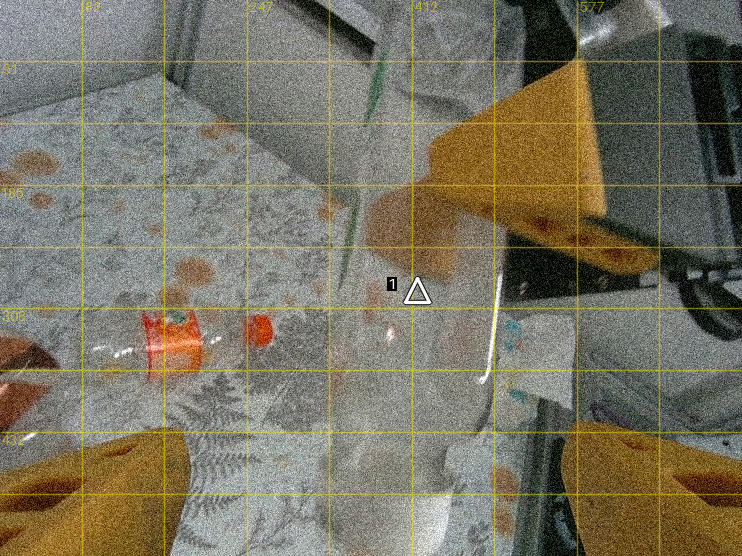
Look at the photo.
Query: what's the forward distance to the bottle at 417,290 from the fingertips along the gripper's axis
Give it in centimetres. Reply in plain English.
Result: 3.9 centimetres or so.
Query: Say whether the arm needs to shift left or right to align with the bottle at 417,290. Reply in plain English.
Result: Going by the photo, right.
